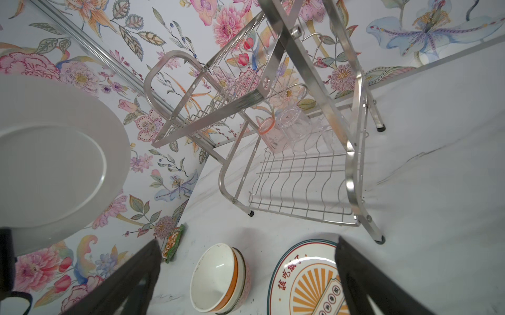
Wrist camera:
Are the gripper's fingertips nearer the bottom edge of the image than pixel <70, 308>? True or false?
false
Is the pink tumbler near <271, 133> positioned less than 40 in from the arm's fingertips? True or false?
true
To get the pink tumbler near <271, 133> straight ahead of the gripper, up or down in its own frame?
down
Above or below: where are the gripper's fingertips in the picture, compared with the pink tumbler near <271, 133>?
below
